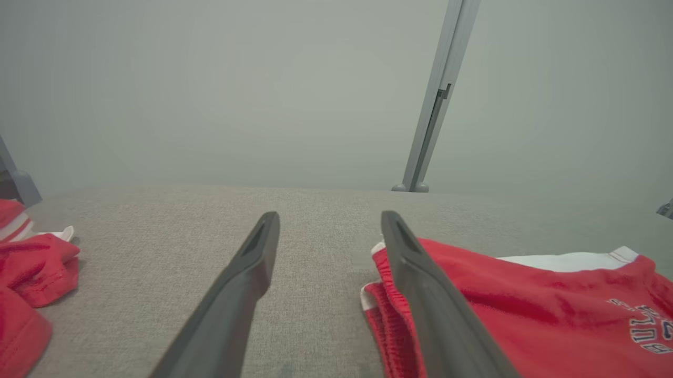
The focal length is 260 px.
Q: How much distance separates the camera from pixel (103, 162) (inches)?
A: About 23.7 inches
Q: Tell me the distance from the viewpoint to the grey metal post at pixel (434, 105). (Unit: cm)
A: About 63.1 centimeters
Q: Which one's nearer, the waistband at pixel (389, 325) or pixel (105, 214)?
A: The waistband at pixel (389, 325)
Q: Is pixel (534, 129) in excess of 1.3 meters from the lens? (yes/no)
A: No
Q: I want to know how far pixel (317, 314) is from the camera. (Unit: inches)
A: About 7.6 inches
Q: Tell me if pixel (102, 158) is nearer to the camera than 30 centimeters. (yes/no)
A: No
